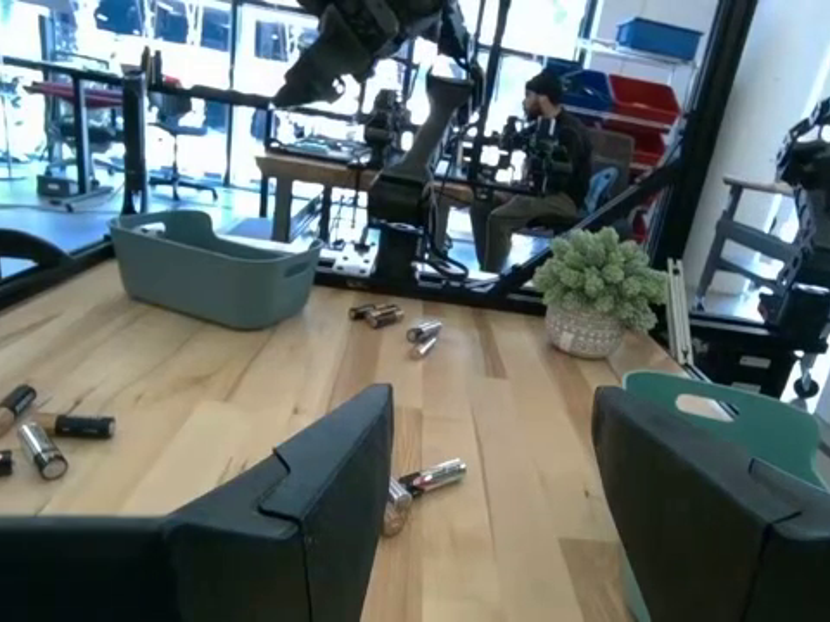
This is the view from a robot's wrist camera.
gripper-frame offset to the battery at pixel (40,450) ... 9.3 inches left, 4.7 inches down and 6.6 inches forward
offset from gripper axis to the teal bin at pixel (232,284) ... 7.8 inches left and 3.3 inches down
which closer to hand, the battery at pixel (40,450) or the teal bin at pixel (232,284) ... The battery
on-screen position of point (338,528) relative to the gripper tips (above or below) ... Below
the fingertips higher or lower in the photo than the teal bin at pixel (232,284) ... Lower
